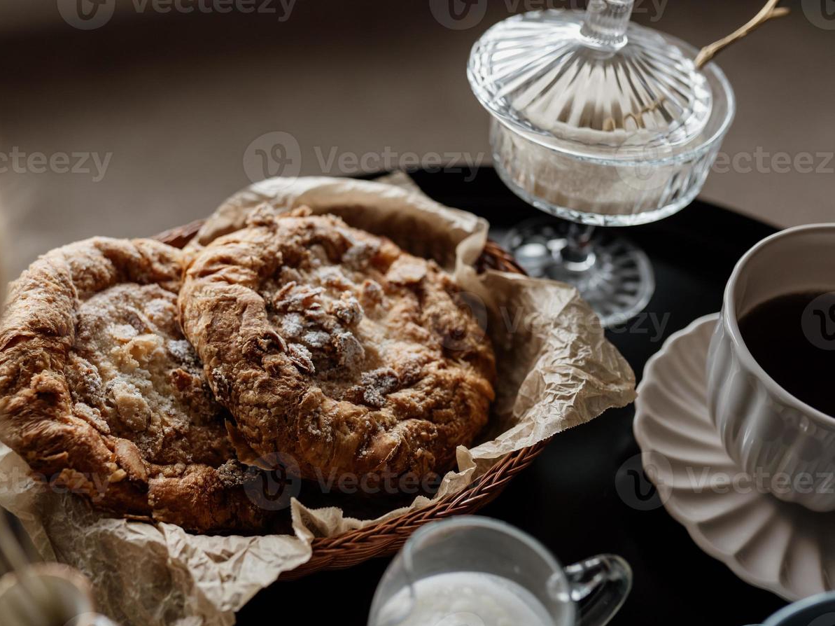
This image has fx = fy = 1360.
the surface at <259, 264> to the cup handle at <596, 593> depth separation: 11.5 cm
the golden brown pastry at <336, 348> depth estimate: 53.9 cm
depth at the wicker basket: 49.9 cm
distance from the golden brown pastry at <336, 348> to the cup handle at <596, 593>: 15.2 cm
